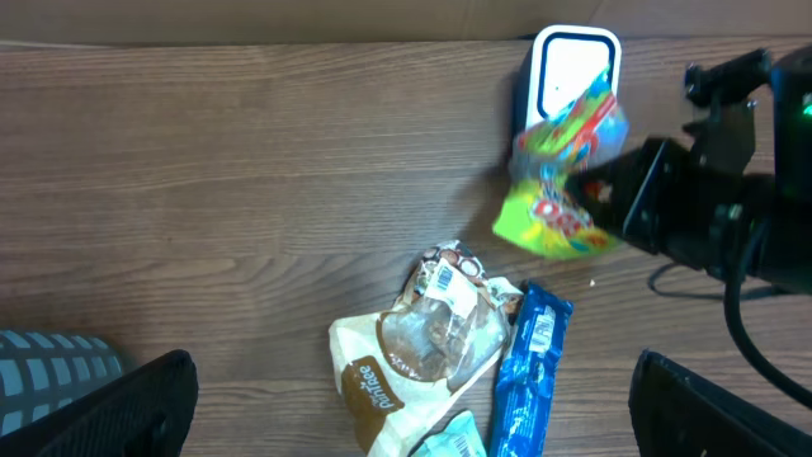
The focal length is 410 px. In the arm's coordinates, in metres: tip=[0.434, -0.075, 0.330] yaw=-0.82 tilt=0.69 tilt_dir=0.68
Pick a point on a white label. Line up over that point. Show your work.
White label: at (449, 287)
Spot straight below the gripper: (386, 338)
Gap right in the picture ≈ 0.061 m
Gap up in the picture ≈ 0.049 m
Picture right, in the arm's axes = (cos(yaw), sin(yaw)) = (cos(-0.82), sin(-0.82)) = (0.682, -0.731)
Picture up, in the arm's axes = (-sin(yaw), cos(yaw)) = (0.731, 0.682)
Move = gap right * picture right + gap up * picture up = 0.061 * (0.682, -0.731) + 0.049 * (0.731, 0.682) = (0.077, -0.011) m
New position = tip + move = (0.434, -0.075) + (0.077, -0.011) = (0.511, -0.086) m
Length of the move = sqrt(0.077^2 + (-0.011)^2) = 0.078 m
Lined up to begin with (within 0.02 m)? 0.078 >= 0.02, so no
